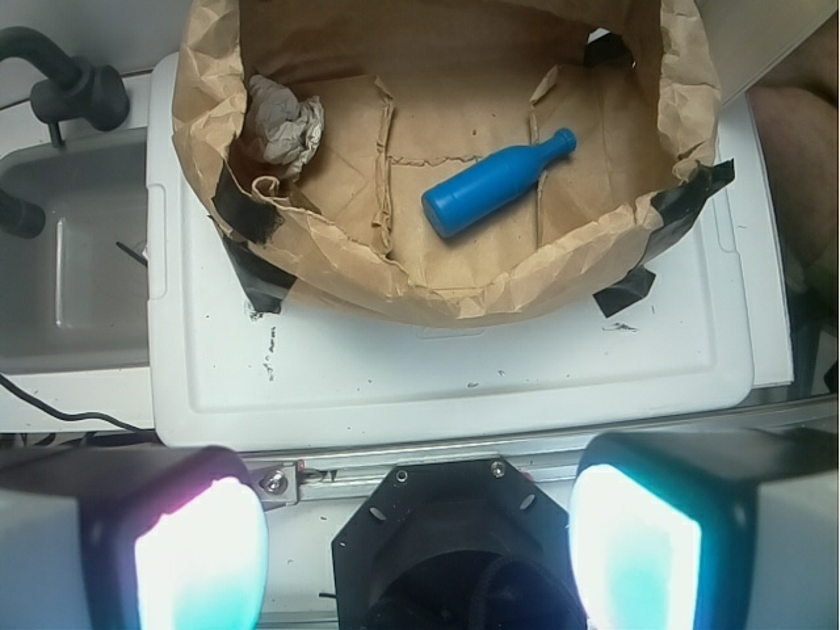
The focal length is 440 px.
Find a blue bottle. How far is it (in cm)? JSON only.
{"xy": [496, 185], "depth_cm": 27.4}
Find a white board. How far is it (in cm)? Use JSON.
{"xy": [432, 368], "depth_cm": 29.0}
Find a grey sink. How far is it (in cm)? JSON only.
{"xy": [74, 256], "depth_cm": 31.1}
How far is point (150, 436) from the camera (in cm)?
29.5
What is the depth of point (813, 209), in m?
0.39
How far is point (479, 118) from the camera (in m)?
0.30
